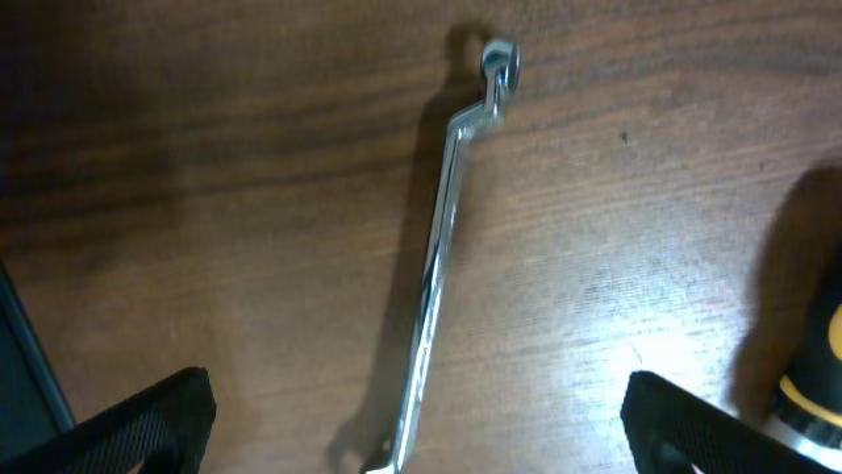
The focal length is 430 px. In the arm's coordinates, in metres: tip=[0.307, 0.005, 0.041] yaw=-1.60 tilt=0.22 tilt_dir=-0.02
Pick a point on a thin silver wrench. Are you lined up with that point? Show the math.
Thin silver wrench: pixel (480, 116)
Where the gripper would land: (418, 306)
Gap right in the image ~ 0.018 m
Gap up in the image ~ 0.063 m
Image right, in the arm's axes = (cos(yaw), sin(yaw)) = (cos(-1.60), sin(-1.60)) = (-0.029, -1.000)
Image up, in the arm's axes = (-sin(yaw), cos(yaw)) = (1.000, -0.029)
Move = gap right * image right + gap up * image up = 0.018 * (-0.029, -1.000) + 0.063 * (1.000, -0.029) = (0.062, -0.020) m
New position = tip + move = (0.307, 0.005) + (0.062, -0.020) = (0.369, -0.015) m
Distance to move = sqrt(0.062**2 + (-0.020)**2) = 0.065 m
Lined up (within 0.02 m)? 0.065 >= 0.02, so no
